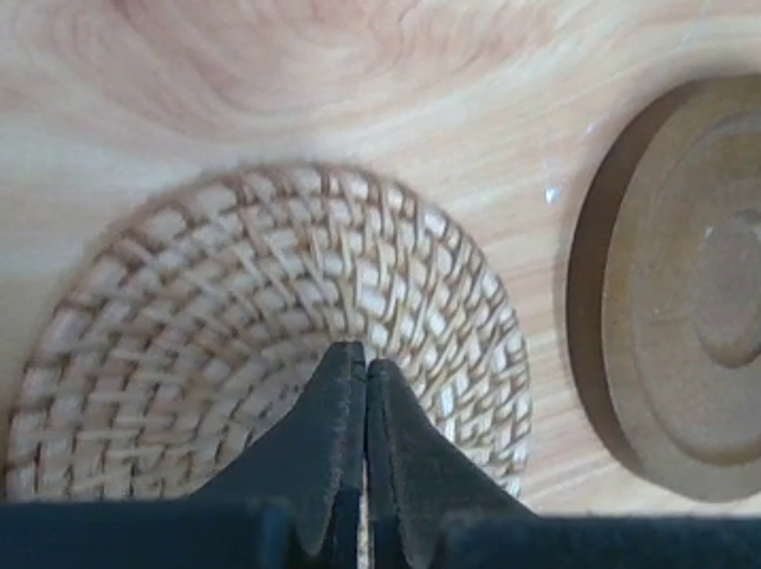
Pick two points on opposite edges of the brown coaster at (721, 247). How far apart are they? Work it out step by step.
True size ≈ 10.6 cm
Edges: (718, 79), (718, 499)
Size in the image = 499 − 79 = 420 px
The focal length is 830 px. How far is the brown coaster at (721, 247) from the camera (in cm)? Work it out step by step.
Depth = focal length × true size / size in the image = 830 × 10.6 / 420 = 20.9 cm
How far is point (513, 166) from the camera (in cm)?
18.1
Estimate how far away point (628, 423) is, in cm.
19.3
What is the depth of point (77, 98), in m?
0.133
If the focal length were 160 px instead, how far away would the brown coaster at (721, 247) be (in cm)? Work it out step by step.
Depth = focal length × true size / size in the image = 160 × 10.6 / 420 = 4.0 cm
